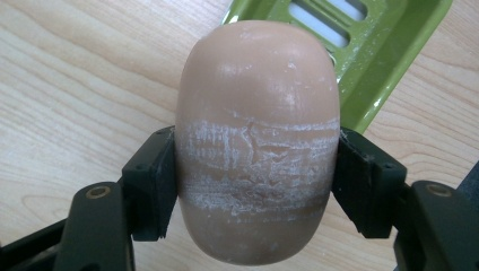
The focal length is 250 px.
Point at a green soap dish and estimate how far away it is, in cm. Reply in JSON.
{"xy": [374, 35], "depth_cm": 13.9}
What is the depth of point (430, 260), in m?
0.05
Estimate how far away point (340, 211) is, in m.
0.18
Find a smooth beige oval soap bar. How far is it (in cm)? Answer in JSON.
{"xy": [257, 132], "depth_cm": 6.6}
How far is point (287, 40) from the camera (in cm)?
6.5
